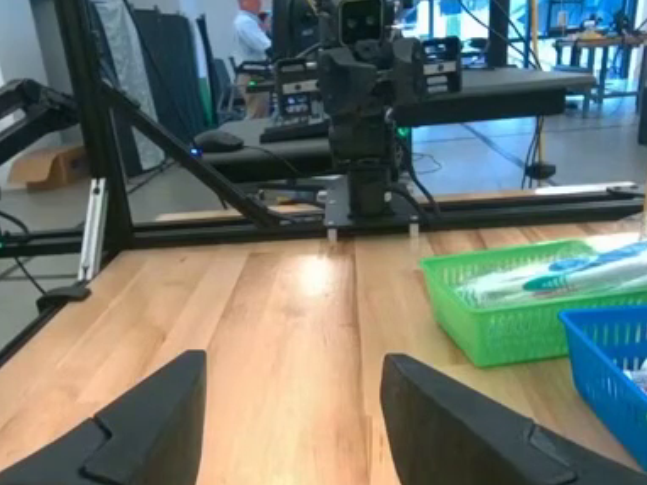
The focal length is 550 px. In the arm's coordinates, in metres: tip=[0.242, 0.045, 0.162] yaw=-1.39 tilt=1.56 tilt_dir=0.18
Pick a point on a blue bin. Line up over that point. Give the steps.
Blue bin: at (620, 336)
Spot straight below the gripper: below the image
Offset right in the image ≈ 0.226 m
Offset up in the image ≈ 0.237 m
Image right, in the arm's axes = (cos(yaw), sin(yaw)) = (cos(-1.39), sin(-1.39)) = (0.180, -0.984)
Image up, in the arm's axes = (-sin(yaw), cos(yaw)) = (0.984, 0.180)
Move = offset right × image right + offset up × image up = 0.226 × (0.180, -0.984) + 0.237 × (0.984, 0.180) = (0.274, -0.180) m
New position = tip + move = (0.242, 0.045) + (0.274, -0.180) = (0.516, -0.135) m
Length of the move = √(0.274² + (-0.180)²) = 0.328 m
Lined up before the move (within 0.02 m)? 0.328 ≥ 0.02, so no
